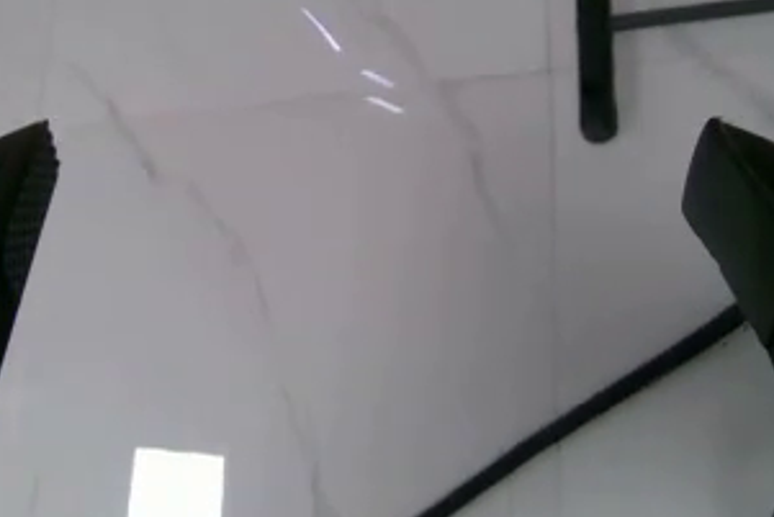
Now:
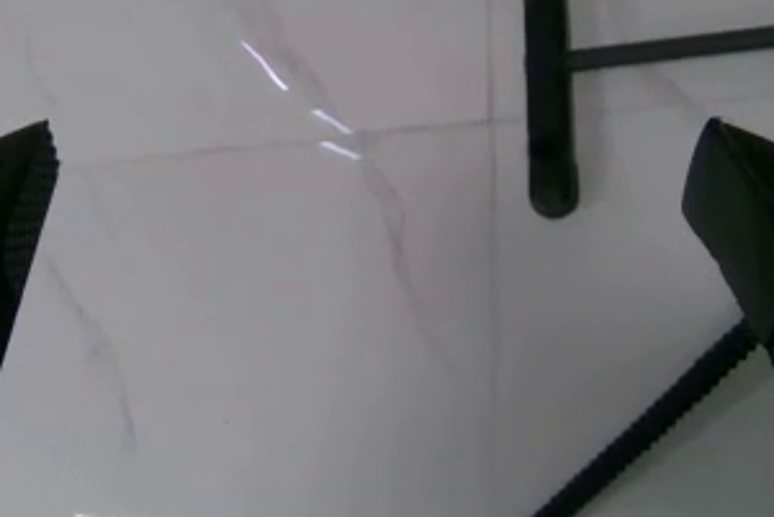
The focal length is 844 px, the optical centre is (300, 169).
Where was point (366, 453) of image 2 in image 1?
[455, 324]
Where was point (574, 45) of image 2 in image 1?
[615, 10]
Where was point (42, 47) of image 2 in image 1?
[173, 15]
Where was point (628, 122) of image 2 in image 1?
[659, 69]
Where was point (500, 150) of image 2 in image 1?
[557, 93]
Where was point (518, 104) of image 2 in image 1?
[571, 57]
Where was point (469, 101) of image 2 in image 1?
[532, 55]
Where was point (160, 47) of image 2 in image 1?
[276, 14]
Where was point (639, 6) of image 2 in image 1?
out of view
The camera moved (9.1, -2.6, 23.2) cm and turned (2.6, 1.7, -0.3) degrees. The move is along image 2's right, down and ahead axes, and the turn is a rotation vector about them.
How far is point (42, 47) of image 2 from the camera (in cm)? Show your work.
Match in image 1: (173, 15)
Lens distortion: small
Without the rotation = (173, 15) rotated by (-2.6, -1.7, 0.3) degrees = (149, 53)
Parallax in x = 149 - 42 = 107 px
Pixels from centre = 149 - 300 = -151 px
Depth = (focal length × move right - pixels from centre × move ahead) / parallax = (844 × 9.1 - (-151) × 23.2) / 107 = (7680.4 - (-3503.2)) / 107 = 11183.6 / 107 = 104.5 cm
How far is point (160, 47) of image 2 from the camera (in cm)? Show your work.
Match in image 1: (276, 14)
Lens distortion: small
Without the rotation = (276, 14) rotated by (-2.6, -1.7, 0.3) degrees = (252, 53)
Parallax in x = 252 - 160 = 92 px
Pixels from centre = 252 - 300 = -48 px
Depth = (focal length × move right - pixels from centre × move ahead) / parallax = (844 × 9.1 - (-48) × 23.2) / 92 = (7680.4 - (-1113.6)) / 92 = 8794 / 92 = 95.6 cm
